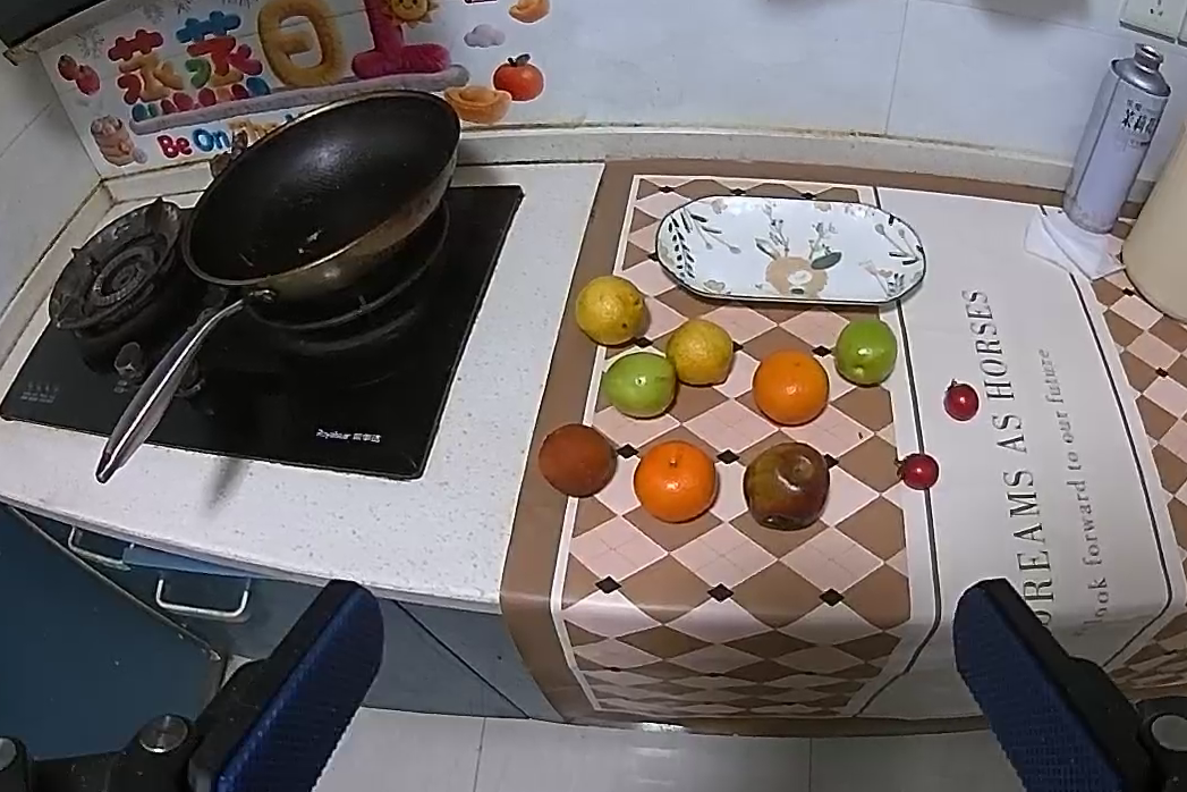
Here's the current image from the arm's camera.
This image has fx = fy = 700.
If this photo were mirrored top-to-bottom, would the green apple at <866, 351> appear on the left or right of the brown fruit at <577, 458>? right
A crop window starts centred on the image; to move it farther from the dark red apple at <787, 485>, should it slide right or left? left
